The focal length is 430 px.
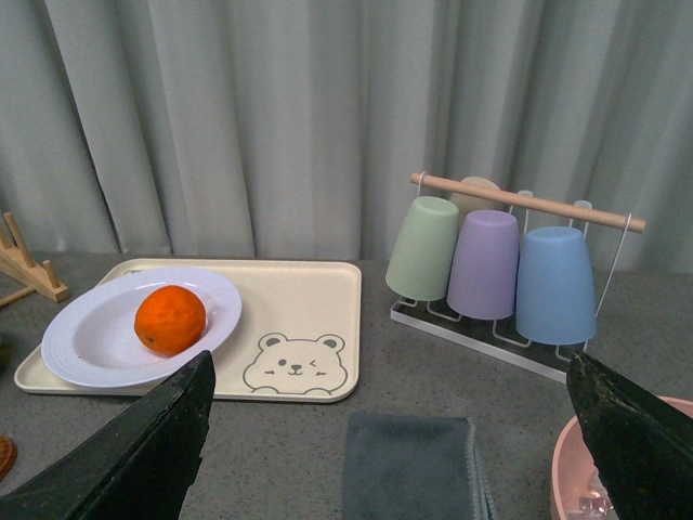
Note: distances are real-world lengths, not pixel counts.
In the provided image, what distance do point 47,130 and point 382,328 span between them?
0.56 meters

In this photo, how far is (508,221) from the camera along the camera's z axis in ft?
1.49

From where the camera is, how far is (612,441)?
0.08m

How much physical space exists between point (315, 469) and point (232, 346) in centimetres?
20.2

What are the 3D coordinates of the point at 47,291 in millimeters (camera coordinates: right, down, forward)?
(-436, 39, 621)

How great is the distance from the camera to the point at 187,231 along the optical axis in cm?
71.3

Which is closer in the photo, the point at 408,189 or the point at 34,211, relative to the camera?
the point at 408,189

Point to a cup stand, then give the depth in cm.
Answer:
(498,345), 52.2 cm

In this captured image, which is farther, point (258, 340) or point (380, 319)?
point (380, 319)

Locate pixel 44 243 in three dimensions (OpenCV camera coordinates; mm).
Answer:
(-523, -38, 739)

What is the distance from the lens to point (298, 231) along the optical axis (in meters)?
0.69

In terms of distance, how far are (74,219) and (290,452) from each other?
551mm

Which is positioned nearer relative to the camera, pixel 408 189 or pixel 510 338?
pixel 510 338

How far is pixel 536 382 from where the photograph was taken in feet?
1.58

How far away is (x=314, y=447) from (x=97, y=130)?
515 millimetres

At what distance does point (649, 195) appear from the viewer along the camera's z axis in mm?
633

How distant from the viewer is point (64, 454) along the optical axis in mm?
407

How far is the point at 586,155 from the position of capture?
0.63 m
